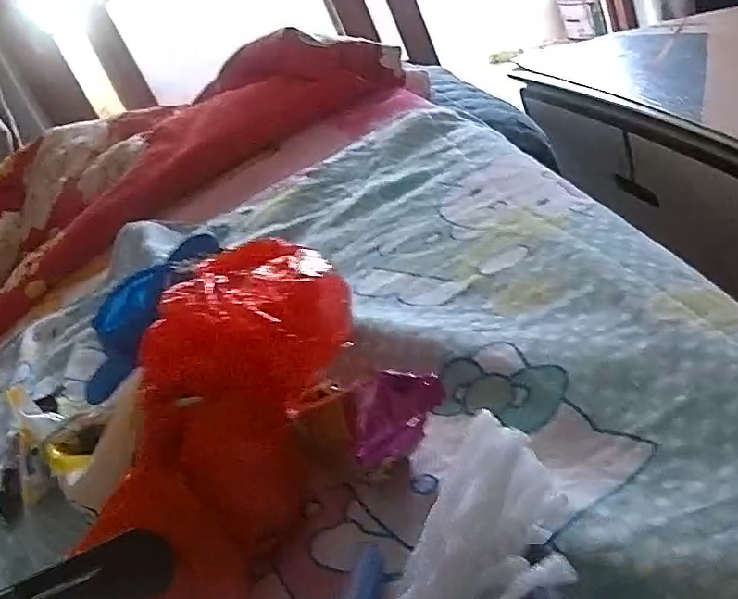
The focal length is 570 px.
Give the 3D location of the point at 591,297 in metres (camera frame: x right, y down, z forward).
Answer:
(0.073, -0.002, 0.180)

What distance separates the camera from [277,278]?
6.47 inches

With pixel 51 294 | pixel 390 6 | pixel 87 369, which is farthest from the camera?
pixel 390 6

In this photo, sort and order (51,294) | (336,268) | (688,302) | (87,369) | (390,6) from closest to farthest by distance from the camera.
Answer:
(688,302)
(336,268)
(87,369)
(51,294)
(390,6)

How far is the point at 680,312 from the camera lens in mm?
158

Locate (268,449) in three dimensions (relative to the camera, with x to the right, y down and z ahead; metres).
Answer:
(-0.027, 0.038, 0.142)

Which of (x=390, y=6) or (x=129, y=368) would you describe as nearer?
(x=129, y=368)

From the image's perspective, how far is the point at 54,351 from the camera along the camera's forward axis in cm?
35.2

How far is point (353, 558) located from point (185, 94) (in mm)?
1691

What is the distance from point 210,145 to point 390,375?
1.424ft

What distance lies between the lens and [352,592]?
0.309ft

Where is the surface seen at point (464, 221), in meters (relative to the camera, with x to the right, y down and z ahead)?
(0.042, -0.036, 0.257)

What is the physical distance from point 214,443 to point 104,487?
0.230ft

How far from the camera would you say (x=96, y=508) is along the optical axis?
0.571 feet

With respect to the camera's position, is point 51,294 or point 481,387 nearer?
point 481,387

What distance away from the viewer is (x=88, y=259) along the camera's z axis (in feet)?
1.680

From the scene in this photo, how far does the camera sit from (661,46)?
33.09 inches

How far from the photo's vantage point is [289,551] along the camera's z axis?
5.68 inches

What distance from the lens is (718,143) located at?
0.535 meters

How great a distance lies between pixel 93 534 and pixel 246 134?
1.438 ft

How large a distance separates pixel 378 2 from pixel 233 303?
166.9cm

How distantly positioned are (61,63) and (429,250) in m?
1.601

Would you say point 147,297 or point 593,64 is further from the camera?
point 593,64
